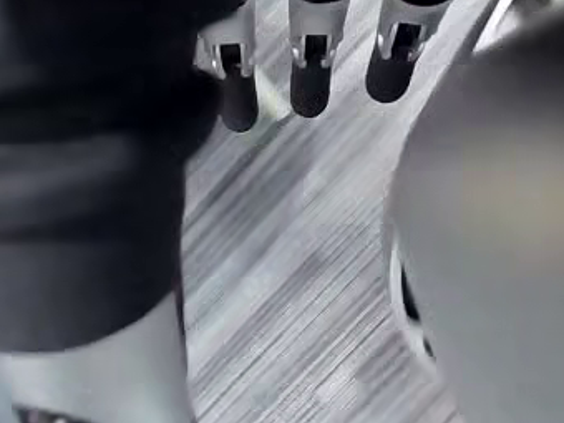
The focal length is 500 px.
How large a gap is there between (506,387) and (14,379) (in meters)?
0.102

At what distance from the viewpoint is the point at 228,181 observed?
0.665 m

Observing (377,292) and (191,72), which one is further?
(377,292)

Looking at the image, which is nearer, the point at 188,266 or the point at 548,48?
the point at 548,48

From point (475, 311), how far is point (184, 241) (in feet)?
1.873

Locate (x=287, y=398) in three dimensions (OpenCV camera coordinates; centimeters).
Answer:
(0.8, 21.9, 61.8)

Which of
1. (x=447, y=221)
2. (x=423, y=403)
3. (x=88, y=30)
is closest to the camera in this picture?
(x=88, y=30)

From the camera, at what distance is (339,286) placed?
0.617 metres

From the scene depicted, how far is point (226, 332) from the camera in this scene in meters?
0.644

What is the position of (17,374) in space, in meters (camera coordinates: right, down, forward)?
(-0.033, 0.020, 0.067)

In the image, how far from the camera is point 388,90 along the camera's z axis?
173 mm

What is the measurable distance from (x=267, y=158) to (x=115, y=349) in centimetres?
59.2

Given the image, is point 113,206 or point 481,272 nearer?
point 113,206

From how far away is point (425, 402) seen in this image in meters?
0.582

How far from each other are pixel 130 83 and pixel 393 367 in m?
0.590

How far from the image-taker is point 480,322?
0.411 feet

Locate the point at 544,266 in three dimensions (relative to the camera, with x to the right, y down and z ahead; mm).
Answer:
(54, 11, 105)

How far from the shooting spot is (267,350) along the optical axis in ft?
2.065

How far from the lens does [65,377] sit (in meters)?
0.067

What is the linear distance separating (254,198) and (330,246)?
0.380 ft

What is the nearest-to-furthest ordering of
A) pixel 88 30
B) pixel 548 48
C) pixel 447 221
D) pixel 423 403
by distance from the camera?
1. pixel 88 30
2. pixel 548 48
3. pixel 447 221
4. pixel 423 403

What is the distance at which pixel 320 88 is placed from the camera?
6.55 inches

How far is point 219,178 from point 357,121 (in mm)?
194
